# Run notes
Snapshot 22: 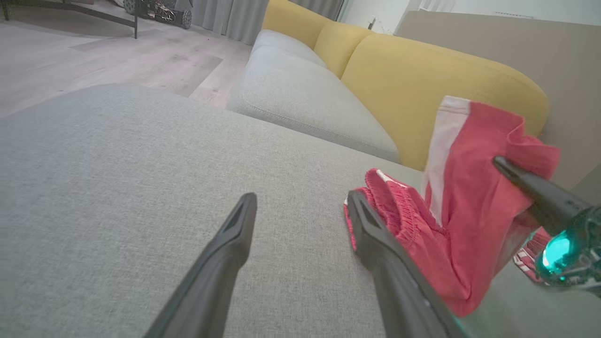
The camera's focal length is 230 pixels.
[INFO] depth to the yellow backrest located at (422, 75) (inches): 32.0
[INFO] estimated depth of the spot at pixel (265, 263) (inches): 7.9
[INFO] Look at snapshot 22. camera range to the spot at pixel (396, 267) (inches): 2.7
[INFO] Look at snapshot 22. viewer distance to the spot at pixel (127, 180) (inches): 8.5
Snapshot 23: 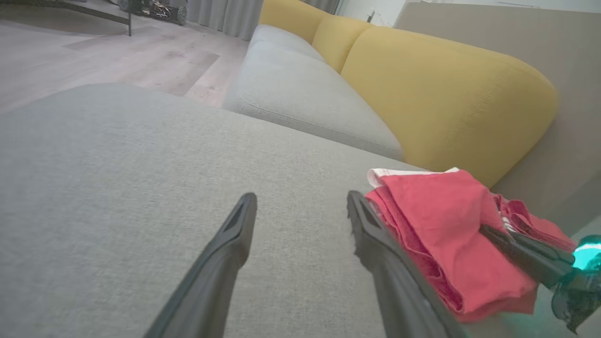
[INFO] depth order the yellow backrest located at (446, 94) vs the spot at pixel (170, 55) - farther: spot at pixel (170, 55)
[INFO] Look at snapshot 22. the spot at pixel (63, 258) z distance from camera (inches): 6.0
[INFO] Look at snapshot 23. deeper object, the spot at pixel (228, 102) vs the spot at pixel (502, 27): spot at pixel (502, 27)
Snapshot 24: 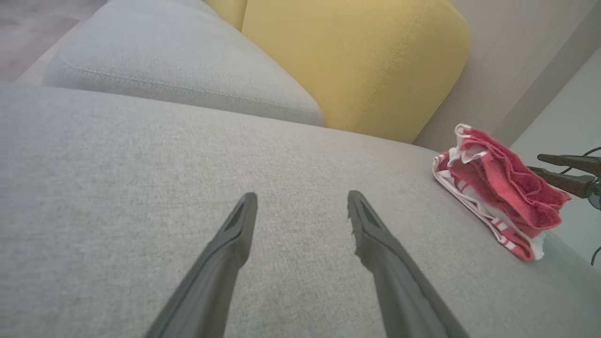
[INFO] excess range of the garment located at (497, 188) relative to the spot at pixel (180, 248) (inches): 5.4
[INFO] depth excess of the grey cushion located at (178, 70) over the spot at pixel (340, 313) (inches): 11.3
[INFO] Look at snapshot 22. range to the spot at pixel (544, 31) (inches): 28.9
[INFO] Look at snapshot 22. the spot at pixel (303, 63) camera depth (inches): 48.7
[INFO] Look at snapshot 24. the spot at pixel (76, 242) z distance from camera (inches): 4.1
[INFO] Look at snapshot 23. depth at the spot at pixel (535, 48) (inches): 29.2
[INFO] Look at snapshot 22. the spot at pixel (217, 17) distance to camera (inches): 120.8
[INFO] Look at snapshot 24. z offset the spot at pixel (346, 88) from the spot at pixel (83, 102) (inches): 16.0
